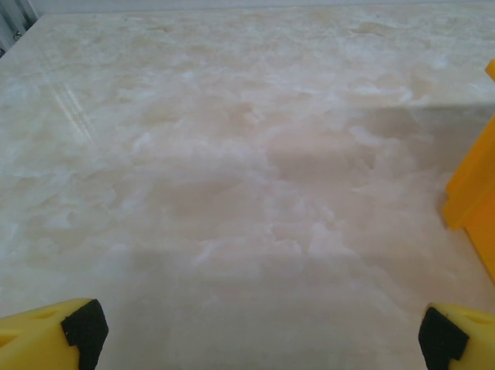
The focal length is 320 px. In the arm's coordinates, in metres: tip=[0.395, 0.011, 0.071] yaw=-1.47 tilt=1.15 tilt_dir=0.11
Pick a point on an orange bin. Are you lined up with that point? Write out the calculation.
Orange bin: pixel (487, 186)
Going straight down, the gripper lands at: (260, 365)
Gap right in the picture ~ 0.103 m
Gap up in the picture ~ 0.066 m
Picture right, in the arm's axes = (cos(yaw), sin(yaw)) = (cos(-1.47), sin(-1.47)) = (0.101, -0.995)
Picture up, in the arm's axes = (-sin(yaw), cos(yaw)) = (0.995, 0.101)
Move = gap right * picture right + gap up * picture up = 0.103 * (0.101, -0.995) + 0.066 * (0.995, 0.101) = (0.076, -0.096) m
Goal = tip + move = (0.395, 0.011) + (0.076, -0.096) = (0.471, -0.085) m
Length of the move = sqrt(0.076**2 + (-0.096)**2) = 0.122 m
Lined up (within 0.02 m)? 0.122 >= 0.02, so no
